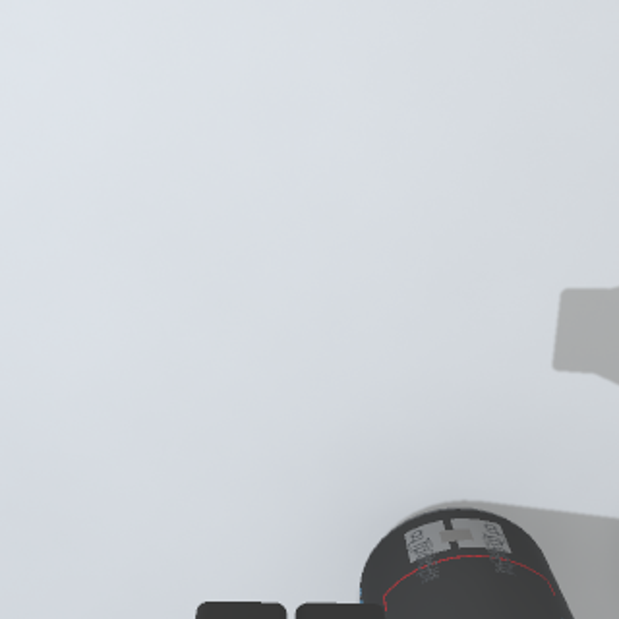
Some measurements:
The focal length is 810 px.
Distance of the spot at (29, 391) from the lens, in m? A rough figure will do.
0.22 meters

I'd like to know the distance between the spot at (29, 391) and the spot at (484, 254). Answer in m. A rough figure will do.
0.12 meters

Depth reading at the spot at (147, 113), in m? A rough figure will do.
0.19 meters

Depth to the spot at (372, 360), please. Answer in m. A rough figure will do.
0.21 meters

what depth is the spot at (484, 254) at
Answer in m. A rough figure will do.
0.21 meters

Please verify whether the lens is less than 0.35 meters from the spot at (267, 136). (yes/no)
yes

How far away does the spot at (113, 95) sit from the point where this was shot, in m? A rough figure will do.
0.19 meters

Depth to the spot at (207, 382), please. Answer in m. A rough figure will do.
0.22 meters

